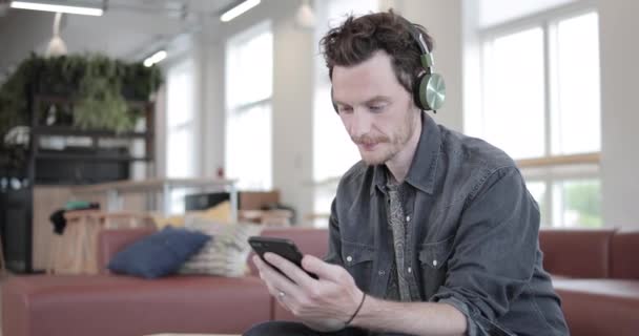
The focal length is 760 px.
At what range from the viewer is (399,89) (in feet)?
5.17

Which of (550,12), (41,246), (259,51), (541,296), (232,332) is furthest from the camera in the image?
(259,51)

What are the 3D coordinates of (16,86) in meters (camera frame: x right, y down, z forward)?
(-3.62, -0.97, 9.12)

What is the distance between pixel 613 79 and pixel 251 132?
629 centimetres

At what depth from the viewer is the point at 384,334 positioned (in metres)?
1.41

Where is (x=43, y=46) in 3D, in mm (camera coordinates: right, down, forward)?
(-4736, -2084, 13094)

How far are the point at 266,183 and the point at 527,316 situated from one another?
8.66 meters

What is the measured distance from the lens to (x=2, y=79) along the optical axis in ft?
52.1

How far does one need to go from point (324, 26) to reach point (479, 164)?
7.23 metres

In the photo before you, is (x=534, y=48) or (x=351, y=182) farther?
(x=534, y=48)

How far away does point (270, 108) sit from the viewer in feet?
32.8

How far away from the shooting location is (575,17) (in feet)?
18.5

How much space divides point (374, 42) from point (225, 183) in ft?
16.2

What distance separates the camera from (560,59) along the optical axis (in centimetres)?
578

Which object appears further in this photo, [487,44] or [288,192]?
[288,192]

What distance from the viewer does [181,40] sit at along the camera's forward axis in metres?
12.0

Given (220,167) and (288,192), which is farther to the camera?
(220,167)

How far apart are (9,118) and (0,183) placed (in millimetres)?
1524

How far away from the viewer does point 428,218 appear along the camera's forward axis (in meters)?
1.62

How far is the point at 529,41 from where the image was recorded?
19.9ft

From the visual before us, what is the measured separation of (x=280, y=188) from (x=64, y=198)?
2562 mm

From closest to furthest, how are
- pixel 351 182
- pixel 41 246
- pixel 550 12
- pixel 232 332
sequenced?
pixel 351 182, pixel 232 332, pixel 550 12, pixel 41 246

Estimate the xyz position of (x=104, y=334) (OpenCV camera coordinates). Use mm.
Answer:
(-826, 640, 2932)
